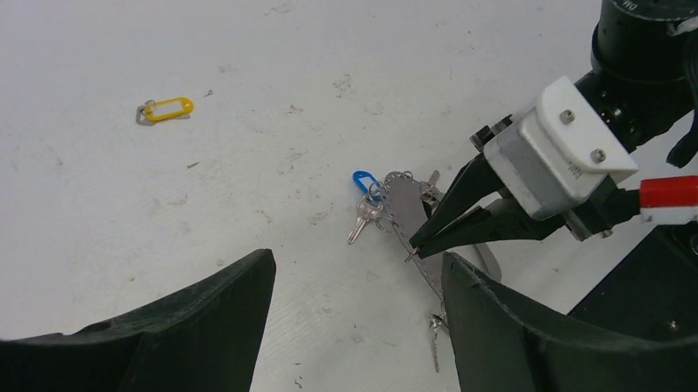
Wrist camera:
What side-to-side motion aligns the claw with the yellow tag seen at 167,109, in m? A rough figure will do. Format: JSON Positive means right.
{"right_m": -0.22}
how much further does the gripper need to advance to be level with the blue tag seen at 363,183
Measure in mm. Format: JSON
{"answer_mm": 199}
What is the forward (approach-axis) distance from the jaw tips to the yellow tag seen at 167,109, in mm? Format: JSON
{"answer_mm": 259}
